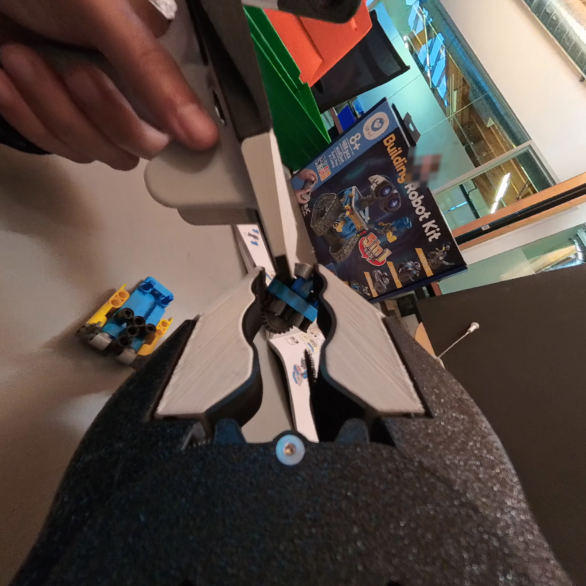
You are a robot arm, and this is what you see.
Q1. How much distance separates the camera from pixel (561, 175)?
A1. 270.1 centimetres

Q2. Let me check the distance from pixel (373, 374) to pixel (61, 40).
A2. 17.7 centimetres

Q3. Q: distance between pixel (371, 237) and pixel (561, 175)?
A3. 380.6 centimetres

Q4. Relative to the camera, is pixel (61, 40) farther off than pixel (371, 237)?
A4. No

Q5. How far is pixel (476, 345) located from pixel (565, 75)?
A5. 436.3 centimetres

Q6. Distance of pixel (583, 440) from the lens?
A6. 30.5 centimetres

